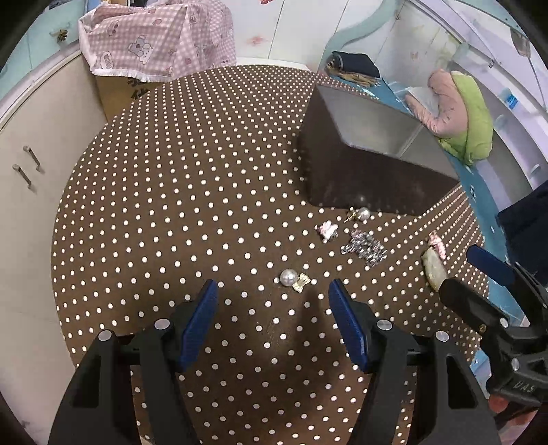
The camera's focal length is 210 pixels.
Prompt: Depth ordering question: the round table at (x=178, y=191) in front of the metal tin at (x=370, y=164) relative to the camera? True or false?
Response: False.

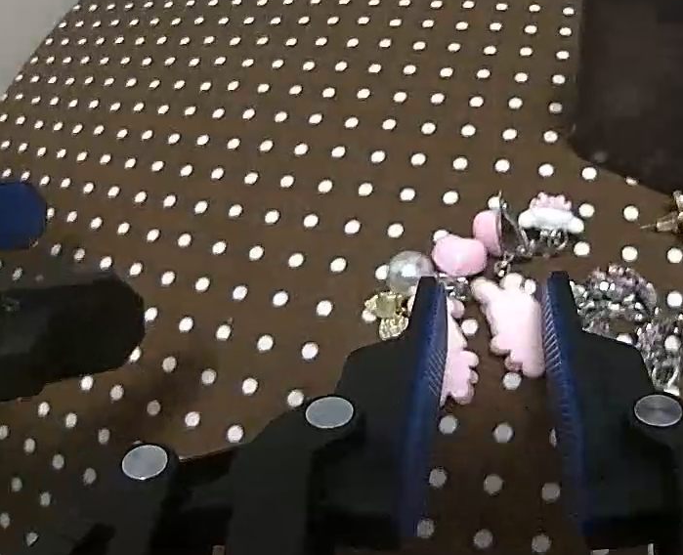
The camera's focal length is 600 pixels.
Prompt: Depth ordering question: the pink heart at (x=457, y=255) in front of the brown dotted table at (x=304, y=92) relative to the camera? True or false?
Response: True.

